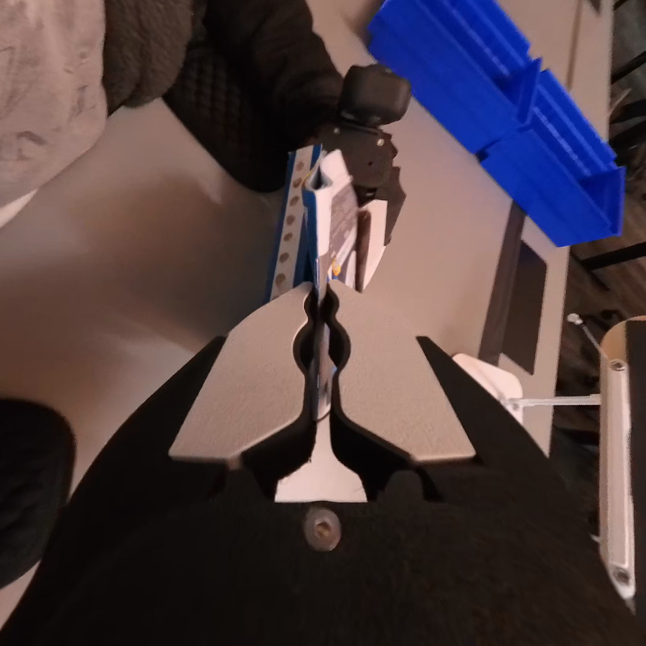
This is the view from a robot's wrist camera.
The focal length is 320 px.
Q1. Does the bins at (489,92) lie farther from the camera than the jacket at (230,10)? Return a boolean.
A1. True

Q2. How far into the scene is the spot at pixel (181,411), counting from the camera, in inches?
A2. 2.9 inches.

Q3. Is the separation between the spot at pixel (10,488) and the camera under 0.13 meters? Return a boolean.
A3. False

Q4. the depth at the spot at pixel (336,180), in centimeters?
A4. 16.4 centimeters.

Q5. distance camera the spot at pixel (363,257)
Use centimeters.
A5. 28.6 centimeters.

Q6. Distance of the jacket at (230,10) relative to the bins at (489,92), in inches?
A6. 15.5 inches.

